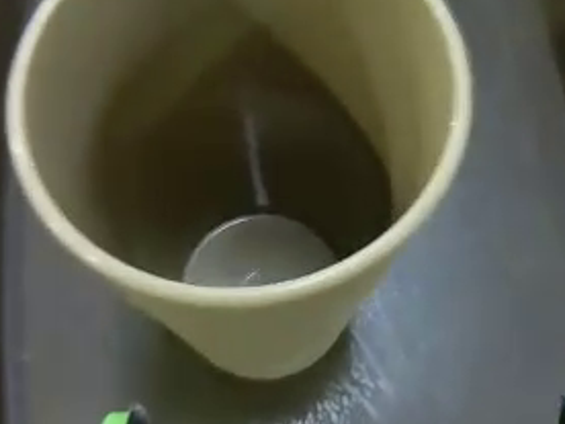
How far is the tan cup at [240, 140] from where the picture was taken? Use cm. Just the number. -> 24.7
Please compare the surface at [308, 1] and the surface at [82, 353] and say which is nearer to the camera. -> surface at [308, 1]
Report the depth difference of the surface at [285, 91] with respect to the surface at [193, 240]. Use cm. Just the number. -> -6.7
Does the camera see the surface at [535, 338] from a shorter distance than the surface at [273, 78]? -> No
